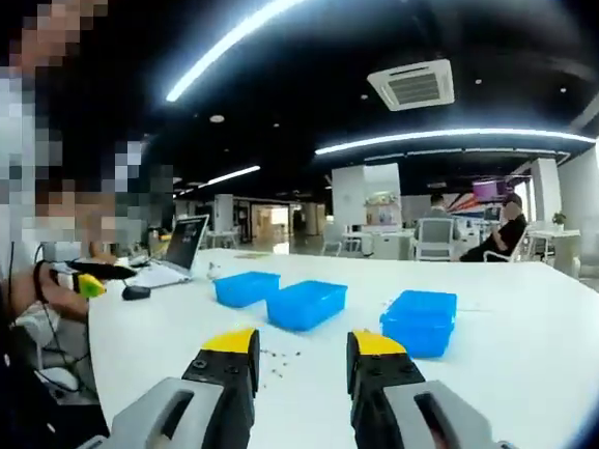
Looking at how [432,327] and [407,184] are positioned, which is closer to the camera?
[432,327]

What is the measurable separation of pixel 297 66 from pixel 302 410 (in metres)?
2.599

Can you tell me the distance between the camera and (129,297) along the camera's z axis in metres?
0.452

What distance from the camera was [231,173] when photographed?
471.7 centimetres

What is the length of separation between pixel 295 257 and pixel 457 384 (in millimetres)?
1116

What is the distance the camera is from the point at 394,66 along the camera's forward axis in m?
1.598

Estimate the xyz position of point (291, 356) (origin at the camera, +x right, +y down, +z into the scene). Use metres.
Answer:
(-0.013, 0.200, 0.291)

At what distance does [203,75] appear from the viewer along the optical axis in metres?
1.915

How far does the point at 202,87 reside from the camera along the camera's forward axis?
2155mm

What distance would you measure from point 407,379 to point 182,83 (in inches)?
108.98

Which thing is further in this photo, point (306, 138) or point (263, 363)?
point (306, 138)

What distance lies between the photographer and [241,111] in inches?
112.22

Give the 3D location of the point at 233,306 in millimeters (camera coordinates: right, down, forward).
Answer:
(-164, 203, 501)

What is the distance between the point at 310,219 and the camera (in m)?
4.778

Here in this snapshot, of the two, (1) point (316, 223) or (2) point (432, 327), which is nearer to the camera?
(2) point (432, 327)

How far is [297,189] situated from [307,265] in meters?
4.015

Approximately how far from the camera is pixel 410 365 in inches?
2.77

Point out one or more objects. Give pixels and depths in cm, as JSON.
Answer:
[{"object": "resistors", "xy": [283, 363], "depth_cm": 27.1}]
